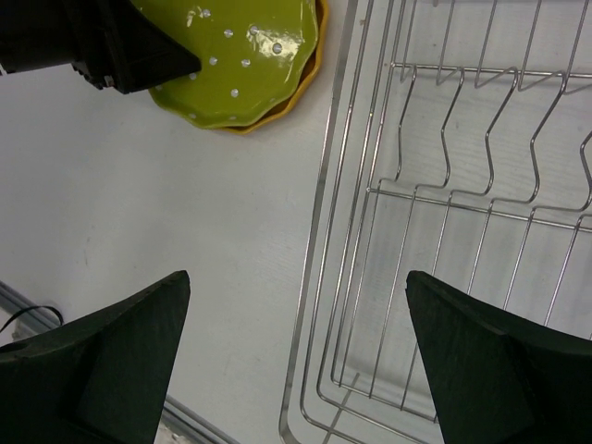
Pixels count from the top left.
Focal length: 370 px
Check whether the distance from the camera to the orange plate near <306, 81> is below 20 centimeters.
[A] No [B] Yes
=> A
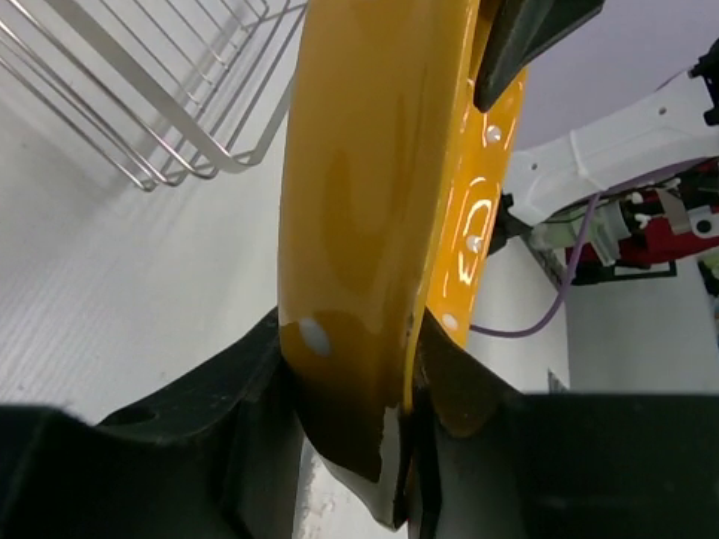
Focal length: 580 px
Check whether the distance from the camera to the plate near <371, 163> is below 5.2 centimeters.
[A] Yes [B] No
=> B
